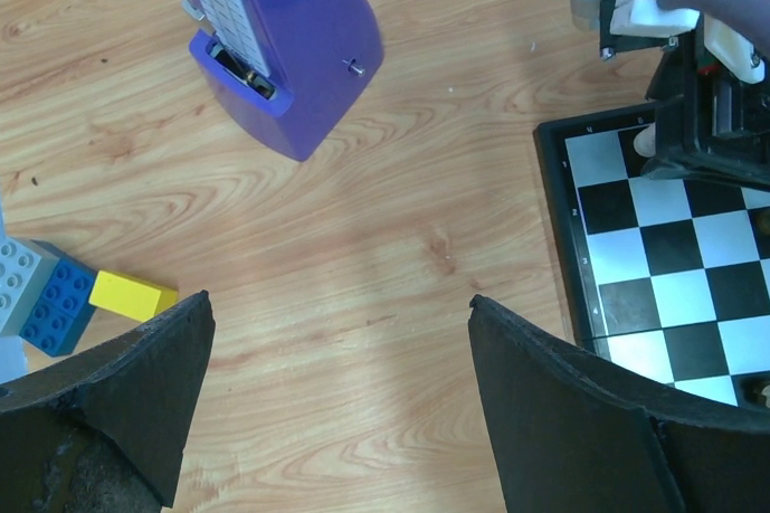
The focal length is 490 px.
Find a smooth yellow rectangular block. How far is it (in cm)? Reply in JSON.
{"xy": [127, 295], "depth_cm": 33.2}
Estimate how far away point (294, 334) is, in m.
0.34
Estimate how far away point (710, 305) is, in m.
0.29
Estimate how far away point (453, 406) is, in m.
0.32
